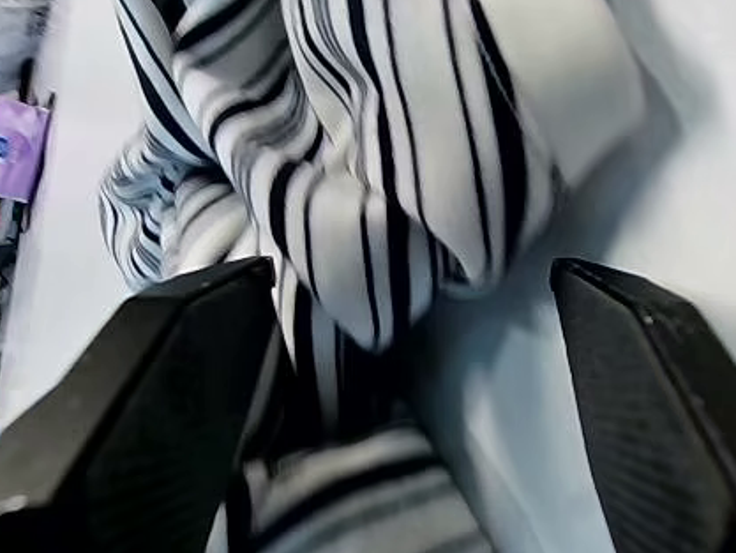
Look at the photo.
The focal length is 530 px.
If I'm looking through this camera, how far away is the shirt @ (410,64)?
9.0cm
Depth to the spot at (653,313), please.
6.5cm
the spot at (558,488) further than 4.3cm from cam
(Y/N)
Y
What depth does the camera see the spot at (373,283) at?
10.0cm
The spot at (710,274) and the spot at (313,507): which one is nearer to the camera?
The spot at (710,274)
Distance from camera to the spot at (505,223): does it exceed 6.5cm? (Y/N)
Y
